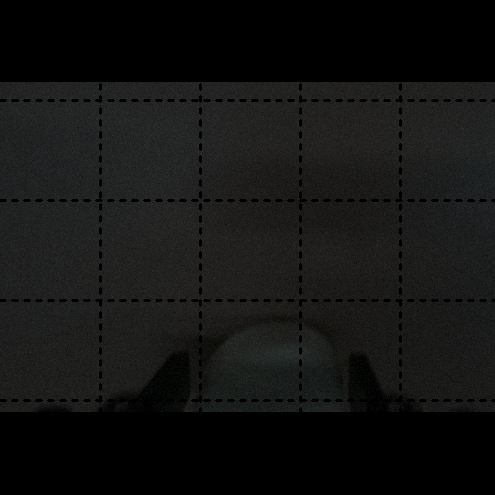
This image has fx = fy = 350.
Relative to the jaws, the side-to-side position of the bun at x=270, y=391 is 3 millimetres right.
